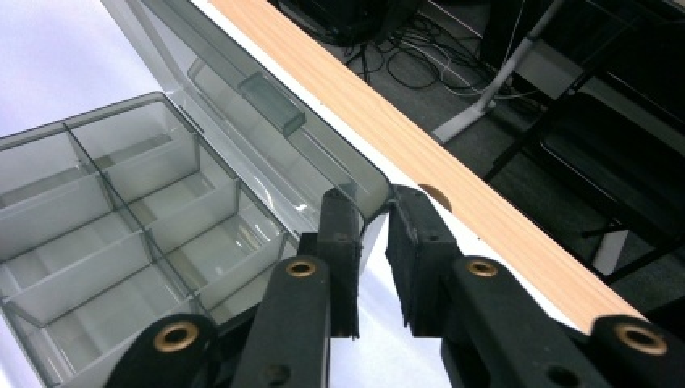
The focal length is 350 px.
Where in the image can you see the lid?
[243, 104]

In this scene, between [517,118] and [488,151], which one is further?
[517,118]

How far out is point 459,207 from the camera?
362 mm

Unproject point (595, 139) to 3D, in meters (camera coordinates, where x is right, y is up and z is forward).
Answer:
(0.665, 0.140, 0.915)

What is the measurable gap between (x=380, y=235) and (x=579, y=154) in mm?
828

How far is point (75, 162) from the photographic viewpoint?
0.244 meters

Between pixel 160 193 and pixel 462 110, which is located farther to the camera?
pixel 462 110

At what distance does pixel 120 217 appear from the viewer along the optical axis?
234 mm

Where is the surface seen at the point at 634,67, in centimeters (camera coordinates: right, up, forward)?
(60.9, 26.3, 72.6)

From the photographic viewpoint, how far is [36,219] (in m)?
0.196

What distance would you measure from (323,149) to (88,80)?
296 mm

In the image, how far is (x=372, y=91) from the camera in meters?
0.434

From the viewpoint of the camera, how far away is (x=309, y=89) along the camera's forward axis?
40.5cm

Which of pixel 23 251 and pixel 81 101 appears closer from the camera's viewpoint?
pixel 23 251

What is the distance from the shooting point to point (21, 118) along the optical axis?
0.848 ft

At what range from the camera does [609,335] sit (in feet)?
0.183

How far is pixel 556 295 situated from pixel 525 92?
1.484 m

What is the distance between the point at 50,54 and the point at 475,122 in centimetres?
154.3
